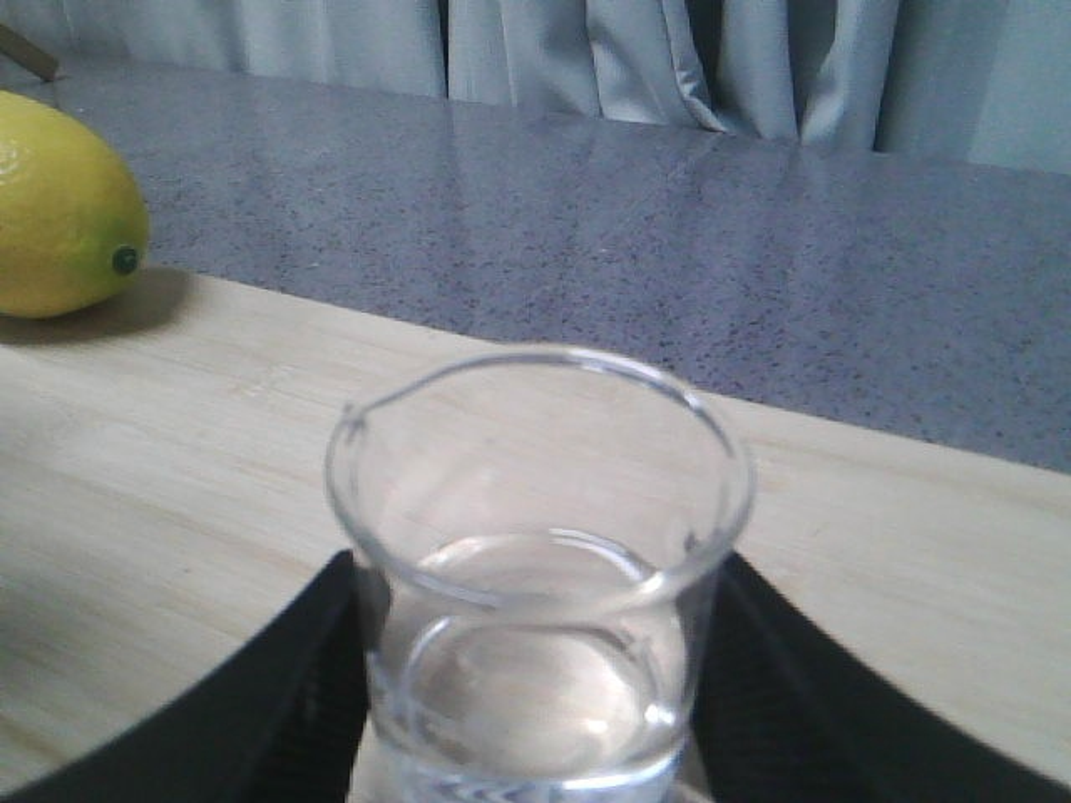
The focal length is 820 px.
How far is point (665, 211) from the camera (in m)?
0.389
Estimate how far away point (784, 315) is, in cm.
29.5
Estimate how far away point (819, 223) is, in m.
0.374
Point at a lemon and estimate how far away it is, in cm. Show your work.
Location: (59, 201)
Edge pixels: (74, 117), (74, 310)
Apparent span = 310 − 117 = 193 px
Actual span ≈ 5.6 cm
Depth = focal length × actual span ÷ apparent span = 820 × 5.6 ÷ 193 = 23.8 cm
